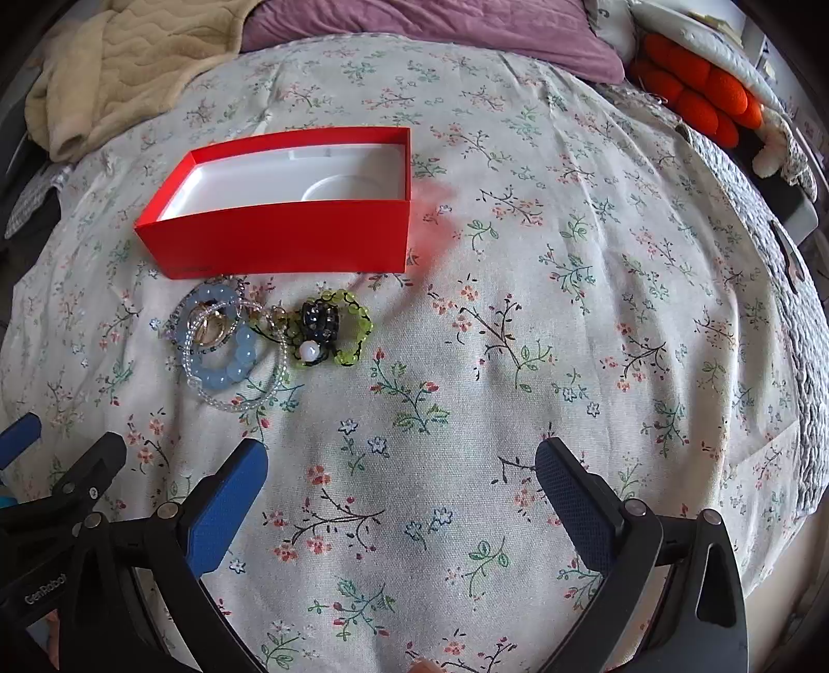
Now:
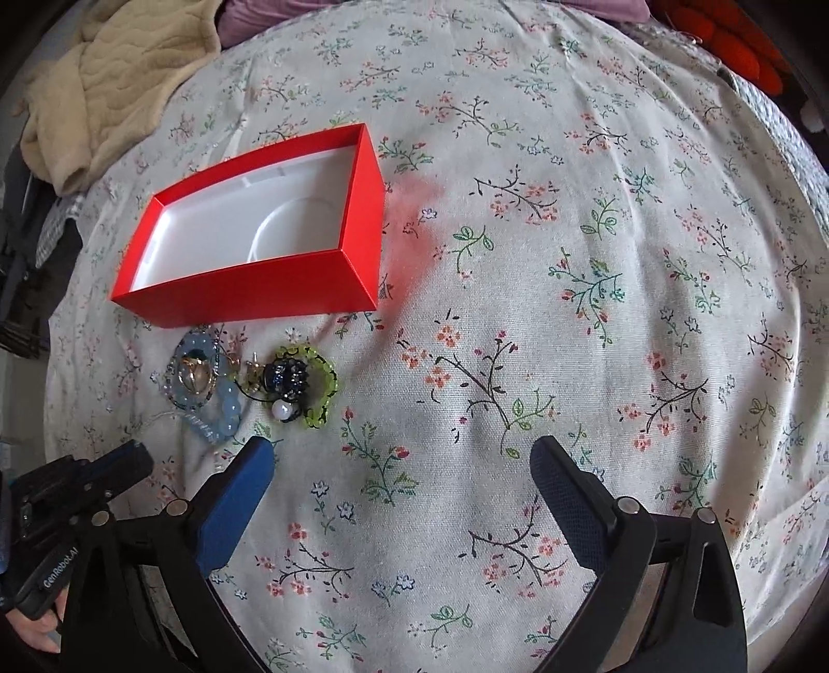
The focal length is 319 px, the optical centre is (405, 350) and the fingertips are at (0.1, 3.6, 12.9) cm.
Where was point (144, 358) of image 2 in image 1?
[145, 304]
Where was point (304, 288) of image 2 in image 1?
[352, 239]
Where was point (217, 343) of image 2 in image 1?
[239, 291]
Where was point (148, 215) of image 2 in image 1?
[180, 168]
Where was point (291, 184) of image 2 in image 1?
[337, 164]
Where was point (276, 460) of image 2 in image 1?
[294, 406]
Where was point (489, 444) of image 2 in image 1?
[505, 381]
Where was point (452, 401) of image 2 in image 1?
[473, 344]
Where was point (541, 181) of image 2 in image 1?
[530, 198]
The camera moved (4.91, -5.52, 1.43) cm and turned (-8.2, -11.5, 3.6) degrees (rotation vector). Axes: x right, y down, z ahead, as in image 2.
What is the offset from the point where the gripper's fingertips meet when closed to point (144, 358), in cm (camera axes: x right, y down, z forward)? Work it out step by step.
Same point in image 1: (145, 304)
Lens distortion: too large to triangulate
Depth ≈ 18.8 cm
Right of the camera ≈ -20.4 cm
Down from the camera ≈ 0.7 cm
Offset = (right, down, depth) − fingertips = (-20.4, 0.7, 18.8) − (0.1, 3.6, 12.9) = (-20.5, -2.9, 5.9) cm
Between the fingers? no
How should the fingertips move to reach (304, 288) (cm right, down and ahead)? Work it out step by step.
Same point in image 1: (352, 239)
Lens distortion: small
Without the rotation = (352, 239) rotated by (8.2, 11.5, -3.6) degrees = (407, 189)
Shift in x = 407 − 304 = 103 px
Pixels from centre = 407 − 405 = 2 px
Depth = (focal length × move right − pixels from centre × move ahead) ÷ shift = (319 × 4.91 − 2 × 1.43) ÷ 103 = (1566.29 − 2.86) ÷ 103 = 1563.43 ÷ 103 = 15.2 cm
Right of the camera ≈ -5.1 cm
Down from the camera ≈ -3.1 cm
Offset = (right, down, depth) − fingertips = (-5.1, -3.1, 15.2) − (0.1, 3.6, 12.9) = (-5.2, -6.7, 2.3) cm
Between the fingers? no
